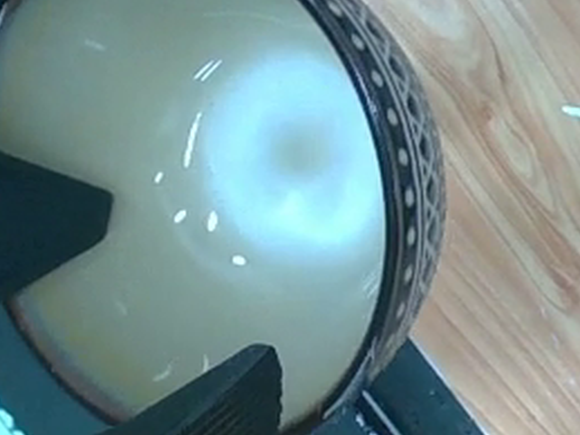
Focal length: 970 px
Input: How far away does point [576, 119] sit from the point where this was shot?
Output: 33.5 cm
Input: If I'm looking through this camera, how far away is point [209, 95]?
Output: 24.0 cm
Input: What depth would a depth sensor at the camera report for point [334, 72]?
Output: 22.7 cm
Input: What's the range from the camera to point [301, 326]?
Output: 23.4 cm
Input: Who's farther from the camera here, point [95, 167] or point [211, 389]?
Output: Point [95, 167]
